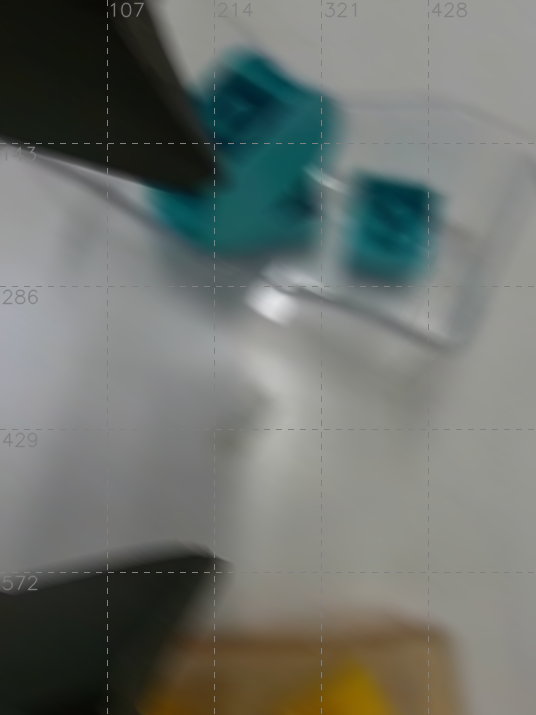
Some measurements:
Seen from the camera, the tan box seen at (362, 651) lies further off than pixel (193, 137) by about 10.0 centimetres.
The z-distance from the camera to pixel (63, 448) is 24.3 centimetres.
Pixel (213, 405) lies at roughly 24.7 centimetres from the camera.
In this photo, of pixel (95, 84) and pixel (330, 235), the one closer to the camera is pixel (95, 84).
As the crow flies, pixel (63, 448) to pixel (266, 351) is 8.7 centimetres.
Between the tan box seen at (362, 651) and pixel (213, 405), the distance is 10.8 centimetres.
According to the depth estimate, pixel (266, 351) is 25.2 centimetres from the camera.
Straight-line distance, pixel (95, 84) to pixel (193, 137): 2.5 centimetres.
